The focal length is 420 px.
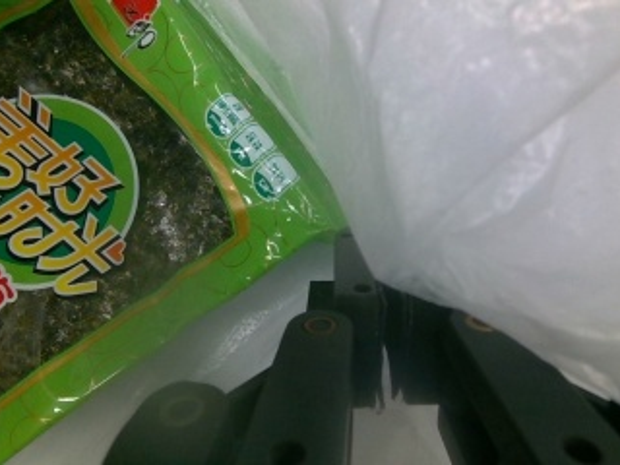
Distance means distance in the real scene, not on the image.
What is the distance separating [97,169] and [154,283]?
1.35 inches

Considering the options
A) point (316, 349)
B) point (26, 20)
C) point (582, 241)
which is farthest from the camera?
point (26, 20)

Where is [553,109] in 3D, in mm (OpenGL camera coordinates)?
(65, 33, -108)

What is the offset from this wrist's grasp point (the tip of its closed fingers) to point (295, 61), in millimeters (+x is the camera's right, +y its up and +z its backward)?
(-20, 55, -8)

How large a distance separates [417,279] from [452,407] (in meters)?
0.028

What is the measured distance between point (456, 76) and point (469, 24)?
17 millimetres

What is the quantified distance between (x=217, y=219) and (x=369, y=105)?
0.169 ft

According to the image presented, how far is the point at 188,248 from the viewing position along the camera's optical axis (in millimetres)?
117

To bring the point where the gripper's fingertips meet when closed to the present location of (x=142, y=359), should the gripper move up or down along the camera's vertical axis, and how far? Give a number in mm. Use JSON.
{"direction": "down", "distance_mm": 28}

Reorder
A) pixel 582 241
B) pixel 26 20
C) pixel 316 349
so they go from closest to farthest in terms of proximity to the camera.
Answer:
pixel 316 349 → pixel 582 241 → pixel 26 20

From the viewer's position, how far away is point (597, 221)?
0.333 feet

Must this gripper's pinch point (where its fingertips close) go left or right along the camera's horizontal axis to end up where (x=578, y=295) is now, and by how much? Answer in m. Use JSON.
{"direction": "right", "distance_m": 0.048}

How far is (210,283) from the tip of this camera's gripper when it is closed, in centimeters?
4.5

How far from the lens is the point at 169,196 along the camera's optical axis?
0.118 m

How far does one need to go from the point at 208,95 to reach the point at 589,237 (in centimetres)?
10.7

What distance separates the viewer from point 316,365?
0.198ft

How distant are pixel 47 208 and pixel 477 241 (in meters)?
0.112

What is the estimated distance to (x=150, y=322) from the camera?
0.116m

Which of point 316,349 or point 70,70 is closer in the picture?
point 316,349

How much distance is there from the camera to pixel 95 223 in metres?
0.115

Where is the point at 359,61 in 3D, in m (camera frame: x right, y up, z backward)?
(0.014, 0.047, -0.114)

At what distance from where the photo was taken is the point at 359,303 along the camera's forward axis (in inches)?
2.97

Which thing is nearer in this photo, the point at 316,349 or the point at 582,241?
the point at 316,349

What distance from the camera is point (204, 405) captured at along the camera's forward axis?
0.053 meters

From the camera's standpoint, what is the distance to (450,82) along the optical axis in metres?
0.112

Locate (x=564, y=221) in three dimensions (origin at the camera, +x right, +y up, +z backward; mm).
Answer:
(64, 3, -102)
